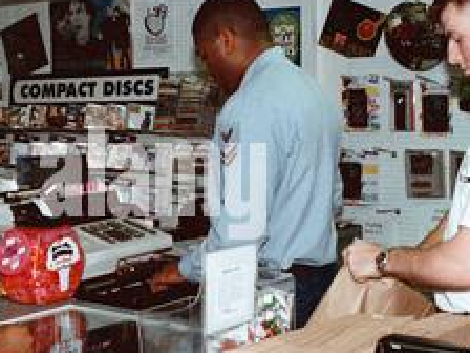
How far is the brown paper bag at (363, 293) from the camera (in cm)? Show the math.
Endpoints: (308, 322), (436, 311)
Actual size ~ 34.5 cm
Apparent size = sqrt((436 - 308)**2 + (322 - 311)**2) = 128 px
Focal length ~ 920 px
Depth = focal length * actual size / apparent size = 920 * 34.5 / 128 = 248.0 cm
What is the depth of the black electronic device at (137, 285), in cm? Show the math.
Endpoints: (78, 290), (198, 284)
Actual size ~ 38.6 cm
Apparent size = sqrt((198 - 78)**2 + (290 - 284)**2) = 120 px
Depth = focal length * actual size / apparent size = 920 * 38.6 / 120 = 295.9 cm
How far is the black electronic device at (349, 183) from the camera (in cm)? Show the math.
Endpoints: (351, 160), (352, 200)
Actual size ~ 24.7 cm
Apparent size = sqrt((352 - 351)**2 + (200 - 160)**2) = 40 px
Depth = focal length * actual size / apparent size = 920 * 24.7 / 40 = 568.1 cm
